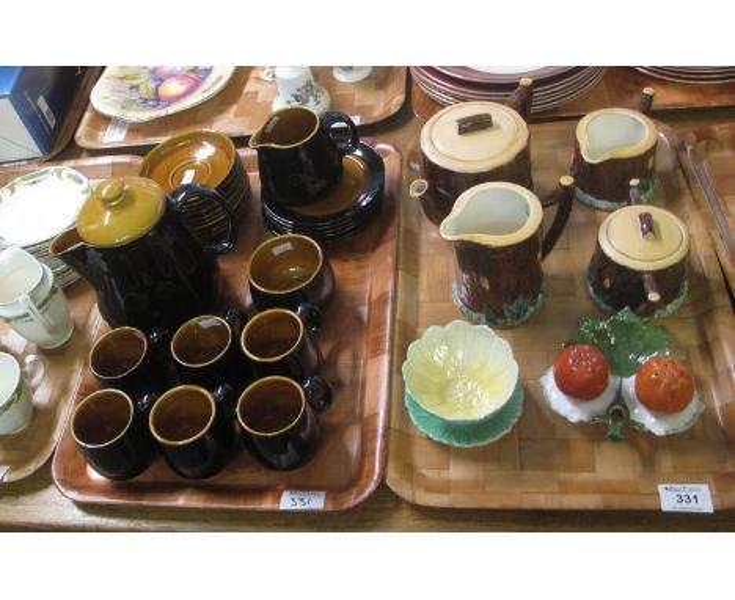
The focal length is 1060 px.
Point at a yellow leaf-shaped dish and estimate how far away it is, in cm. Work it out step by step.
Location: (460, 371)
Endpoints: (404, 366), (517, 376)
Apparent size = sqrt((517 - 404)^2 + (376 - 366)^2) = 113 px
True size: about 11.9 cm
Depth = focal length * true size / apparent size = 1060 * 11.9 / 113 = 111.6 cm
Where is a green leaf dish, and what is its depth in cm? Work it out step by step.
Location: (465, 428)
Endpoints: (416, 426), (517, 420)
Apparent size = sqrt((517 - 416)^2 + (426 - 420)^2) = 101 px
True size: about 10.2 cm
Depth = focal length * true size / apparent size = 1060 * 10.2 / 101 = 107.0 cm
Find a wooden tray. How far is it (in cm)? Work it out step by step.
Location: (343, 368)
Endpoints: (182, 506), (399, 154)
Apparent size = sqrt((399 - 182)^2 + (506 - 154)^2) = 414 px
True size: about 43.6 cm
Depth = focal length * true size / apparent size = 1060 * 43.6 / 414 = 111.6 cm
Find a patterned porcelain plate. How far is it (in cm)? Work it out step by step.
Location: (156, 90)
Endpoints: (90, 99), (231, 76)
Apparent size = sqrt((231 - 90)^2 + (99 - 76)^2) = 143 px
True size: about 20.4 cm
Depth = focal length * true size / apparent size = 1060 * 20.4 / 143 = 151.2 cm
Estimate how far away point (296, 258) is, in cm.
120.4
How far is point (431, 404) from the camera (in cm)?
109.3
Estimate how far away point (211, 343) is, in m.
1.140
